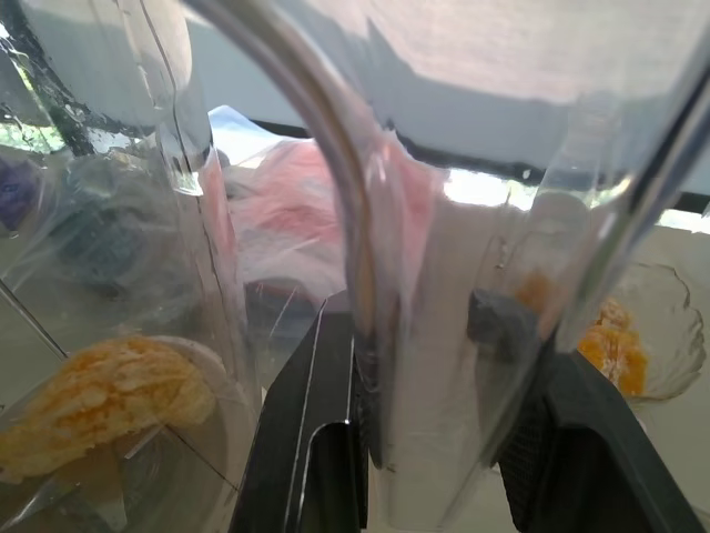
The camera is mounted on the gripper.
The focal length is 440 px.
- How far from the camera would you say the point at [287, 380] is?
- About 6.7 centimeters from the camera.
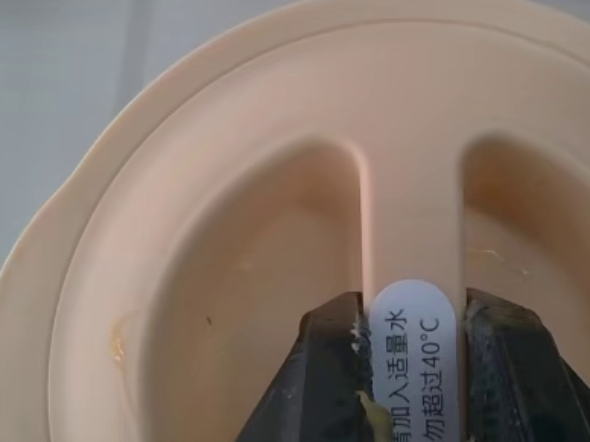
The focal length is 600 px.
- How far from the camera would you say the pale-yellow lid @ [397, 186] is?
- About 9.7 centimeters from the camera.
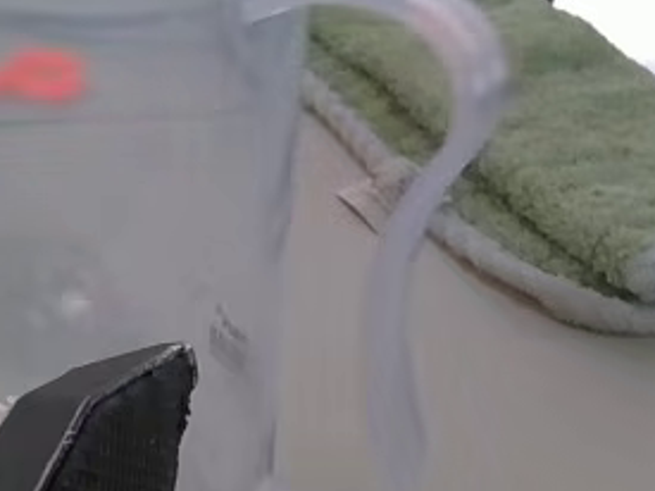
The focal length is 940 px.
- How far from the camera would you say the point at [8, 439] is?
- About 7.3 centimeters from the camera.
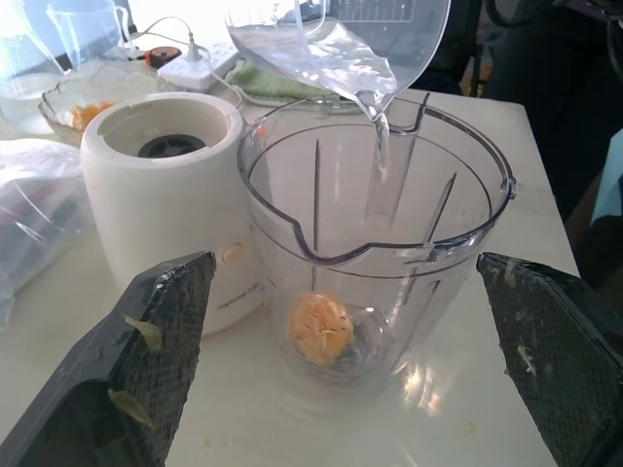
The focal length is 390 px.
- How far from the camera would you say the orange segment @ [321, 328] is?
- About 24.2 centimeters from the camera.
